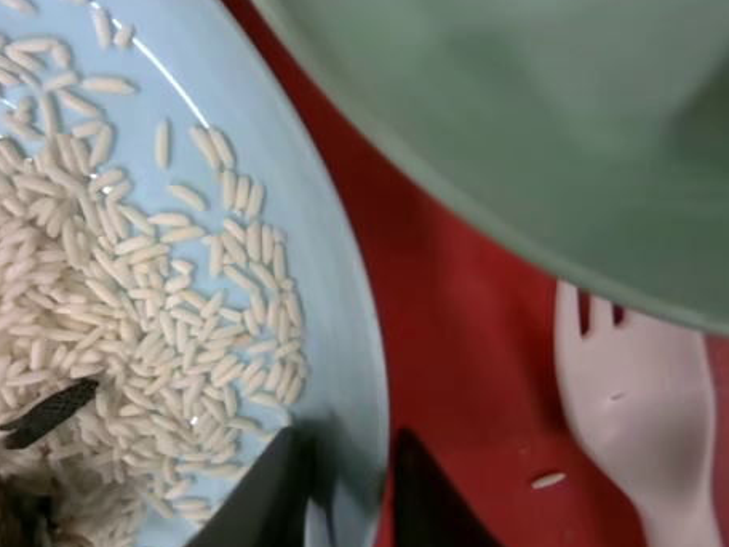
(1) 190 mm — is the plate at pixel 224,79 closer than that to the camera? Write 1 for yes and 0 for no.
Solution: 1
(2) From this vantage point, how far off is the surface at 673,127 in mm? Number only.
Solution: 82
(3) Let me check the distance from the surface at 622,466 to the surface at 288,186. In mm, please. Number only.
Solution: 78
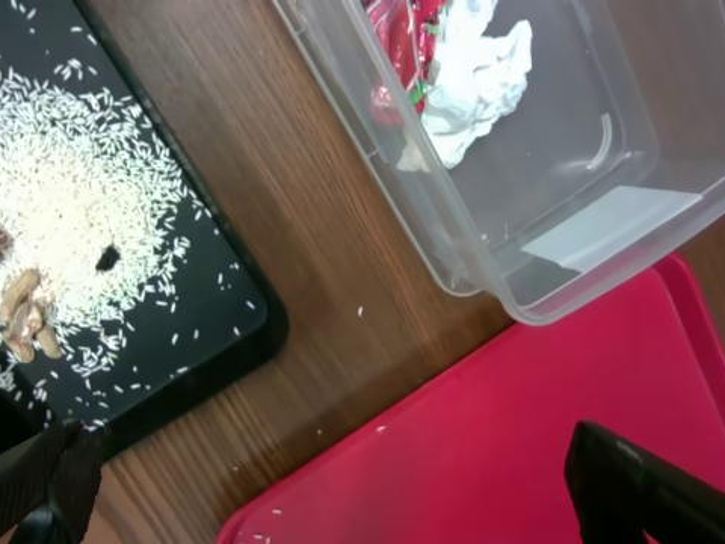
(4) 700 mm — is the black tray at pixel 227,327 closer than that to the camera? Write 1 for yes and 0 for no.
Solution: 1
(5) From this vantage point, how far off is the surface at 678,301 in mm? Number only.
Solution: 396
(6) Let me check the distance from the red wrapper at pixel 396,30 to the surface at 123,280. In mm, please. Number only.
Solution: 217
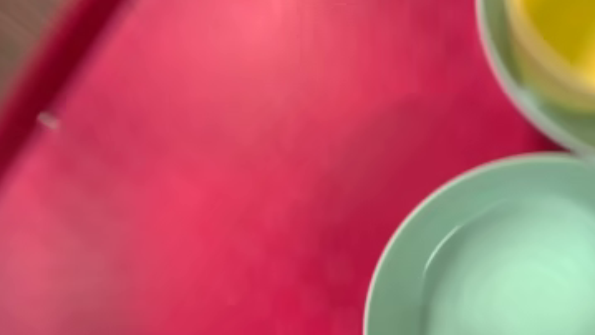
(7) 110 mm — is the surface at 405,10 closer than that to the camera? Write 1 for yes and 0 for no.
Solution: 0
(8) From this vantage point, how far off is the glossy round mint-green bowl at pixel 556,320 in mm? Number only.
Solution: 205
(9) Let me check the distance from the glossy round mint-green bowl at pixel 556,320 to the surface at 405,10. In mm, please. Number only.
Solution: 143
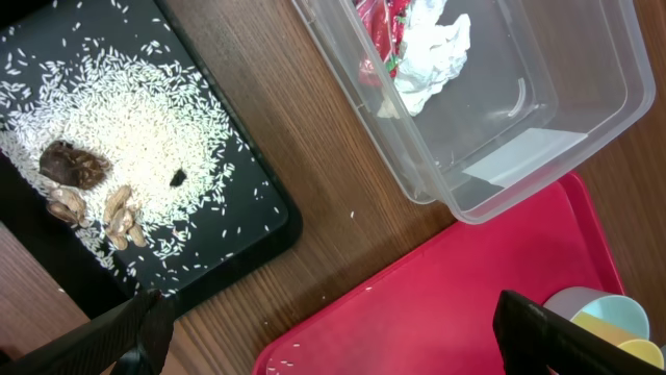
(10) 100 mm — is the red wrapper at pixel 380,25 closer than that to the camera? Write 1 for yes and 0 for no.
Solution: 0
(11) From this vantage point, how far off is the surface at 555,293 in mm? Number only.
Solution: 395
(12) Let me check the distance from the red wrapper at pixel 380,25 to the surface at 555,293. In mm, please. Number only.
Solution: 361
